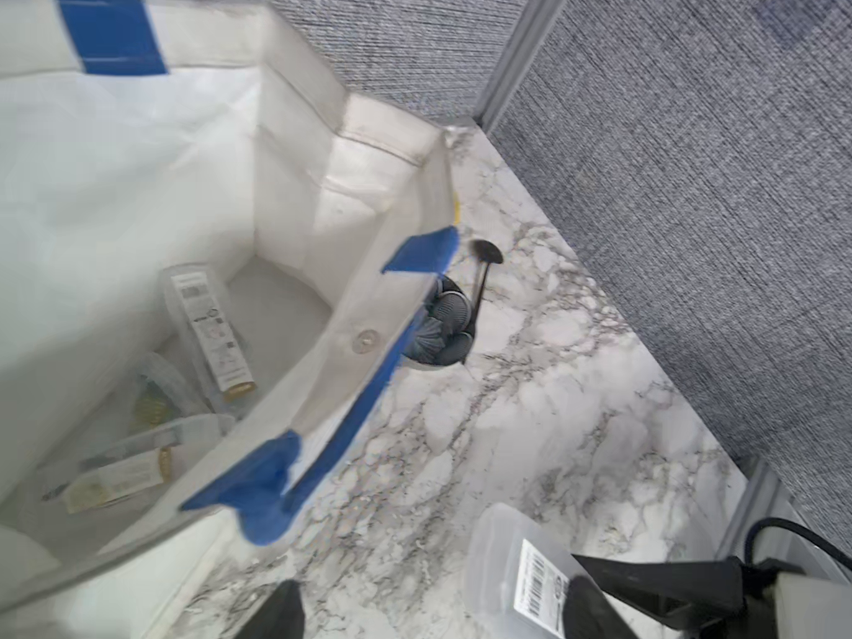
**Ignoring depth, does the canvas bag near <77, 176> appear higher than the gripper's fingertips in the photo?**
yes

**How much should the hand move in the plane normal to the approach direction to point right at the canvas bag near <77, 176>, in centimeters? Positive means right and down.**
(-20.2, -6.9)

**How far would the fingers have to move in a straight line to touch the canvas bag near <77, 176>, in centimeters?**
29.1

